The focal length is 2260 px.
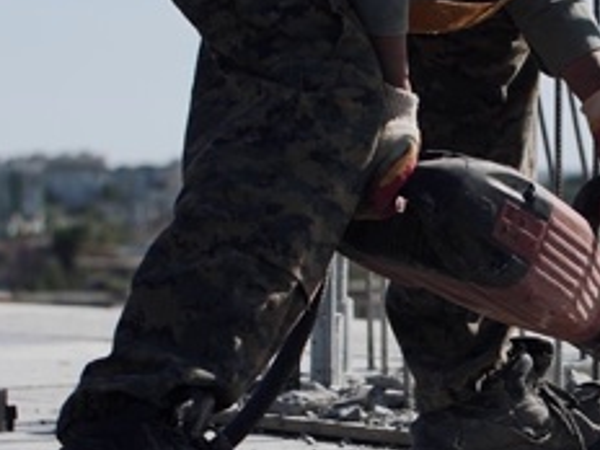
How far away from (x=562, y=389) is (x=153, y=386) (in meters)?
1.16

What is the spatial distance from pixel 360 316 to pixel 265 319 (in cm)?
801

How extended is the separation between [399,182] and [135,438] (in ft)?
1.80

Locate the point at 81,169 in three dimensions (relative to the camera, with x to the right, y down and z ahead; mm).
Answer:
(-7298, -1858, 76734)

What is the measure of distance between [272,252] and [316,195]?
10 centimetres

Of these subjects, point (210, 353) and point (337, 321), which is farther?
point (337, 321)

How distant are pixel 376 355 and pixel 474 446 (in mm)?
3823

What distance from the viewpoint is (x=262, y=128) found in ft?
10.5

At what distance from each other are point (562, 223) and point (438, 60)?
62cm

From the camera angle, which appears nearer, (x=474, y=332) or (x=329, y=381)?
(x=474, y=332)

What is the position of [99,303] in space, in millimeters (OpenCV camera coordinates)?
(-1311, 520, 14995)

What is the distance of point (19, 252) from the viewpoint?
45.6m

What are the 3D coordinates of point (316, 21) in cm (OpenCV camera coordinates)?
(2, -29, 323)

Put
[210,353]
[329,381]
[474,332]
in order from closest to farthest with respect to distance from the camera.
1. [210,353]
2. [474,332]
3. [329,381]

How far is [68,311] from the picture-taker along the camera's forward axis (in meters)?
11.6

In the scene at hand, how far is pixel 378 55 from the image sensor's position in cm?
330

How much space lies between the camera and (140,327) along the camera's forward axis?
10.4 ft

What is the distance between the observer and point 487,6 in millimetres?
3727

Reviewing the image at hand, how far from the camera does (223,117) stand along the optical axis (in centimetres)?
329

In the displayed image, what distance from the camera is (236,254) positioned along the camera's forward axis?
3.16 m

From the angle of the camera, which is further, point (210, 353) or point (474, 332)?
point (474, 332)

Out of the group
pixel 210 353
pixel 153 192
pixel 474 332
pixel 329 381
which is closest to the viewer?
pixel 210 353

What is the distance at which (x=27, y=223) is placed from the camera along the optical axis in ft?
183
